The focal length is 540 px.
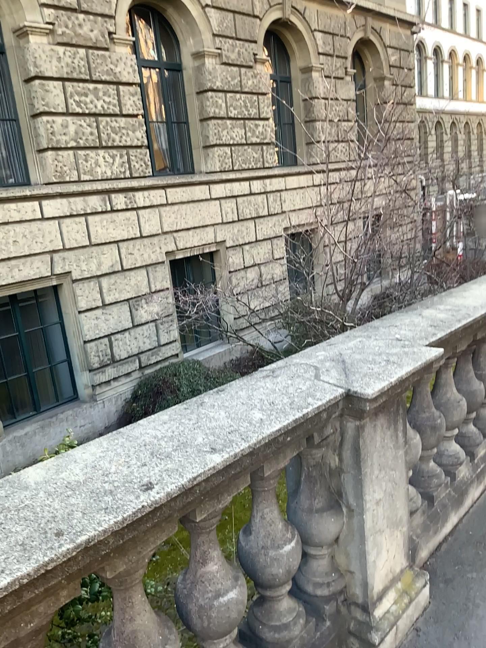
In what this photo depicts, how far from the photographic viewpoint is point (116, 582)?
1223mm

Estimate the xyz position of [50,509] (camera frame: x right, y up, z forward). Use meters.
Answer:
(-0.36, -0.36, 1.00)

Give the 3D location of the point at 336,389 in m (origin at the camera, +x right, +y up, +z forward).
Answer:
(0.27, -0.21, 1.51)

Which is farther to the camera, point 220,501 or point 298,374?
point 298,374

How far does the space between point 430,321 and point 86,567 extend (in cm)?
164

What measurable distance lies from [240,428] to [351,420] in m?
0.53

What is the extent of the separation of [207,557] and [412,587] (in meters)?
1.06

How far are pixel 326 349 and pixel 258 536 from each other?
0.66 metres

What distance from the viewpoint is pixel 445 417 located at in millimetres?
2592

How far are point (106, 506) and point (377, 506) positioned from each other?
113cm

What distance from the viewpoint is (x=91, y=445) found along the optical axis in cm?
129

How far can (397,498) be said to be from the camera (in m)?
1.97

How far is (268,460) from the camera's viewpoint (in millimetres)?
1507

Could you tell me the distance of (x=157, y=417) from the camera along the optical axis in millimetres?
1420

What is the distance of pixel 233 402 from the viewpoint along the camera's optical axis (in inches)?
57.2

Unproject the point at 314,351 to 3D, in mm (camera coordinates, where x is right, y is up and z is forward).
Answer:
(249, -121, 1858)

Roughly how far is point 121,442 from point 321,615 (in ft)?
3.39

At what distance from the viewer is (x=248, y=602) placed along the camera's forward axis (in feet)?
5.44

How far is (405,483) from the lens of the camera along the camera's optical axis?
6.75 ft
